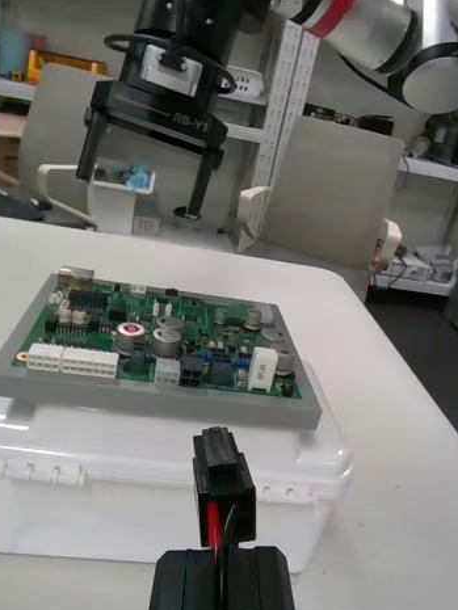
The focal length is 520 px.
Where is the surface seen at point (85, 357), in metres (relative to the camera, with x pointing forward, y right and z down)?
(0.299, -0.083, 0.031)

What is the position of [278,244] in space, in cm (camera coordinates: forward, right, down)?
(199.7, 19.2, -23.0)

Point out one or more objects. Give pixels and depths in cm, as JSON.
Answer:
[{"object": "board", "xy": [154, 353], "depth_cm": 32.7}, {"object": "plug", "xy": [223, 480], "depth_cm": 11.5}]

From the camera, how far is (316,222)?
6.411 feet

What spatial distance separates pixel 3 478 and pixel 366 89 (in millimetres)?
3094

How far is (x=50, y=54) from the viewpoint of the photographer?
7.841 feet

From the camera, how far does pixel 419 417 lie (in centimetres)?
62.0

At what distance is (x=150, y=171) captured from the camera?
107.94 inches

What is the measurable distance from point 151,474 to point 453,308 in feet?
9.592

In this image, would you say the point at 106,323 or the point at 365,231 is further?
the point at 365,231

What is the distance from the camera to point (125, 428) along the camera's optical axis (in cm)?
30.4

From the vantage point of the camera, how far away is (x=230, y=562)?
0.329 ft

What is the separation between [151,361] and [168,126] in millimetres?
207

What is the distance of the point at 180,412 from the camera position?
299 mm

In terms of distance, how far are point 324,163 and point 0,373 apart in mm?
1806

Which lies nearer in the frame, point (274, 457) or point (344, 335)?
point (274, 457)

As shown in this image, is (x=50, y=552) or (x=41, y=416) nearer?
(x=41, y=416)

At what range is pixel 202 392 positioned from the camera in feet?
0.993
